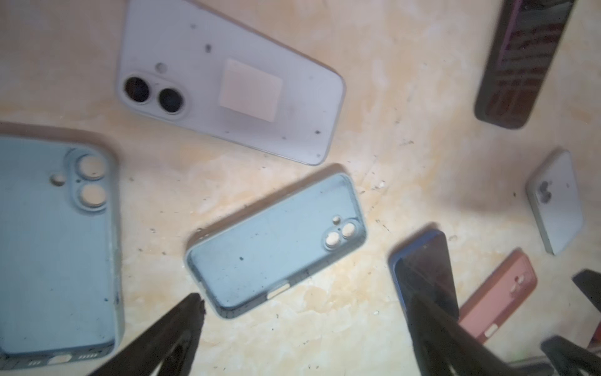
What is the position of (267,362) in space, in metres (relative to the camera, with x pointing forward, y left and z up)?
(0.214, 0.038, -0.167)

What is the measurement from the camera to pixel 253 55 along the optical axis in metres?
0.15

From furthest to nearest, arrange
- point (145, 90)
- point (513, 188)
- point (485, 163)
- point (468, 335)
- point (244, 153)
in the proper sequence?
point (513, 188), point (485, 163), point (244, 153), point (145, 90), point (468, 335)

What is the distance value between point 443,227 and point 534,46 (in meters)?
0.19

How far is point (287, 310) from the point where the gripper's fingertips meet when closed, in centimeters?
13.1

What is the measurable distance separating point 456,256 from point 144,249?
328mm

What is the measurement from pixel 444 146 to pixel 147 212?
0.896ft

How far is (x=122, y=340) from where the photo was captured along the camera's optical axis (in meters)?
0.17

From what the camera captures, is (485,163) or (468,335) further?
(485,163)

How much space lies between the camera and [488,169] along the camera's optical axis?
24.6 centimetres

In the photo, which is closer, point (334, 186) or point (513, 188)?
point (334, 186)

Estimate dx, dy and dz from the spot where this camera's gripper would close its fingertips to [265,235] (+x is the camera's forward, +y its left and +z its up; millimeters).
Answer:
(89, 33, 11)

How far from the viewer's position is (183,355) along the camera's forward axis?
82mm

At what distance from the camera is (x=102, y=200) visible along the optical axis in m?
0.14

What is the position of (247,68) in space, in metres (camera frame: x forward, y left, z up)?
(0.148, 0.040, 0.077)

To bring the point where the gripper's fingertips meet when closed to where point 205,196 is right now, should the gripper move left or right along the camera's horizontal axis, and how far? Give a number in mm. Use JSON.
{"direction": "left", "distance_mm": 76}

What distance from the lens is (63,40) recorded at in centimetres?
12.3

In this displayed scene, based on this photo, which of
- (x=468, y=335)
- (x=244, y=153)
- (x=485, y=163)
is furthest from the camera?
(x=485, y=163)

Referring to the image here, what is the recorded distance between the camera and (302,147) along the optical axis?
0.559ft

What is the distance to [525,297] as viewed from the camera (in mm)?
311

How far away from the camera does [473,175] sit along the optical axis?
0.791ft

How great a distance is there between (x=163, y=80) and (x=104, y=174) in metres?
0.07

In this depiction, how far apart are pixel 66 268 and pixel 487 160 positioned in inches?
15.40

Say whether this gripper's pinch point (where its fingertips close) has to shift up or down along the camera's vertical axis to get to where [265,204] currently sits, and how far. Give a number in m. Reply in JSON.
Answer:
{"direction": "up", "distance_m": 0.036}

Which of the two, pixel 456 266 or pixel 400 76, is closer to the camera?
pixel 400 76

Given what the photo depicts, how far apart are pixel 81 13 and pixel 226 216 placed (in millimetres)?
143

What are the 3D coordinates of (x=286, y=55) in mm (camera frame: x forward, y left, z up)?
(153, 14, 88)
